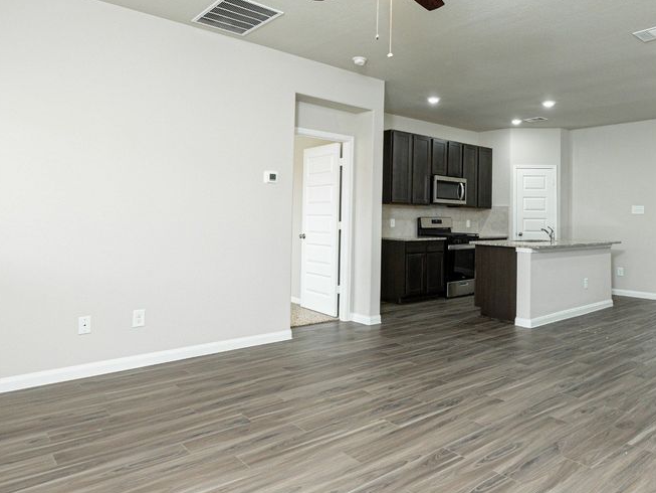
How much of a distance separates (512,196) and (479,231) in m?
0.81

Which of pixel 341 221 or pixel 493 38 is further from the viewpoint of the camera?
pixel 341 221

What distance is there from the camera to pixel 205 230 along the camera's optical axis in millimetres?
4293

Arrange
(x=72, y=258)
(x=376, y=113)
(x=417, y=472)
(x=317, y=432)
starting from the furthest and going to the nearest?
(x=376, y=113), (x=72, y=258), (x=317, y=432), (x=417, y=472)

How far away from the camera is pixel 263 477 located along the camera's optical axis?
2202 mm

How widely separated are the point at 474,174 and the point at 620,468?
6229 mm

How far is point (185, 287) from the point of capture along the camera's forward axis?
13.8 ft

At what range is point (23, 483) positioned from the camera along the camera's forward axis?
2275mm

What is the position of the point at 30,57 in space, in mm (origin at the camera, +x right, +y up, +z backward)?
(-1959, 1252, -3602)

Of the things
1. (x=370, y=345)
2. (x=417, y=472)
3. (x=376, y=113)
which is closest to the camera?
(x=417, y=472)

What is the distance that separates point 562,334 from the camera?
478 cm

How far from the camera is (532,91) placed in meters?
5.61

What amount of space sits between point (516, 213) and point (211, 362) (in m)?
5.77

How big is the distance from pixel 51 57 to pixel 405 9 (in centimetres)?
248

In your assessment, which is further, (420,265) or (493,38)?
(420,265)

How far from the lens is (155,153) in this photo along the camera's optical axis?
4053 mm

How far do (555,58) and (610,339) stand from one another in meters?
2.75

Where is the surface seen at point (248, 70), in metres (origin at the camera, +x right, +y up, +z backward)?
(-0.67, 1.54, -4.51)

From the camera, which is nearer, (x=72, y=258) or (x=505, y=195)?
(x=72, y=258)

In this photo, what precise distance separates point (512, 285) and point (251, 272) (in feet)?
9.41

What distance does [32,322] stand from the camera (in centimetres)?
360

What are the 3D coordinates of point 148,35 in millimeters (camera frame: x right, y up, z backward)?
(-1351, 1607, -4033)

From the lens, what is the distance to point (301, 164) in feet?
21.9
